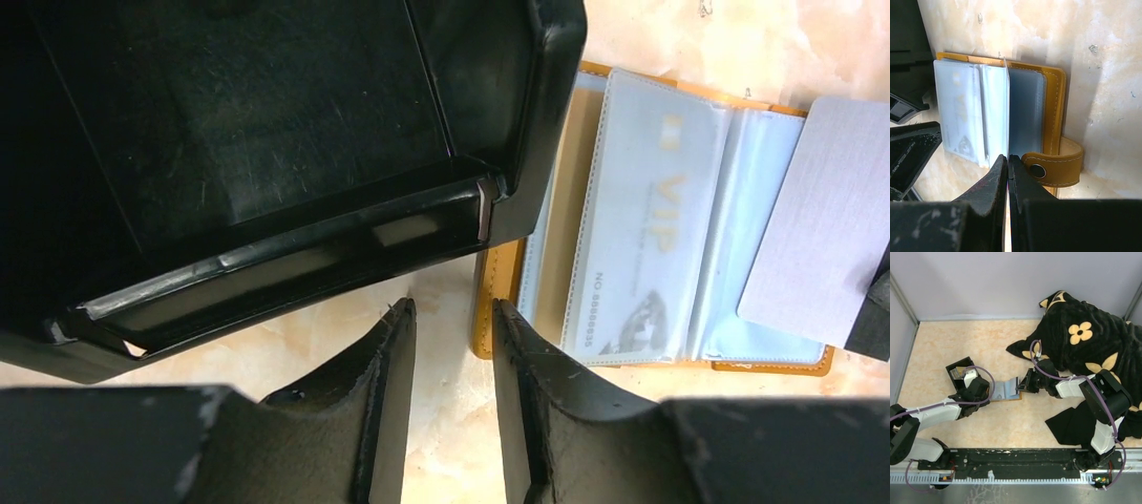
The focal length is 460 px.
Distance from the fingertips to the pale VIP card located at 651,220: 75 millimetres.
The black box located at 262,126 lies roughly 82 millimetres from the fingertips.
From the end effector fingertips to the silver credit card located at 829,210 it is 141 millimetres.
